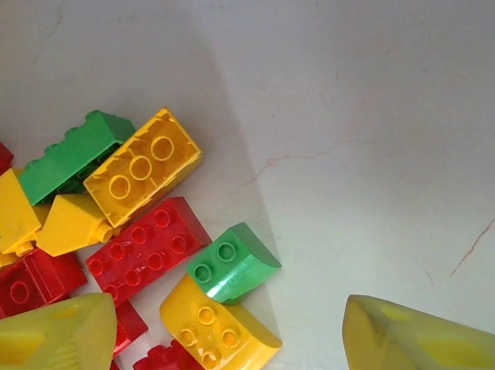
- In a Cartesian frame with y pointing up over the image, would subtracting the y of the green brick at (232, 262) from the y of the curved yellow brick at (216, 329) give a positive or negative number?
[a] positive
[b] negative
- [b]
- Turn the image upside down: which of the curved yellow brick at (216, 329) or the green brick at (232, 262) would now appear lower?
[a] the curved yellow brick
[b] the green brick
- [b]
